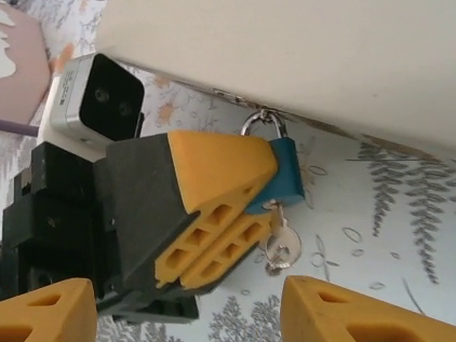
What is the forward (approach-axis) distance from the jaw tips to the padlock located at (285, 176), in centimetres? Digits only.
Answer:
6.9
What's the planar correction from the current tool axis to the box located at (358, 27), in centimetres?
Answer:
right: 4.7 and up: 4.9
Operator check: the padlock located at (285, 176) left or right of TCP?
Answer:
right
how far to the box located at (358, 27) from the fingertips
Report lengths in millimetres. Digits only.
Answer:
84
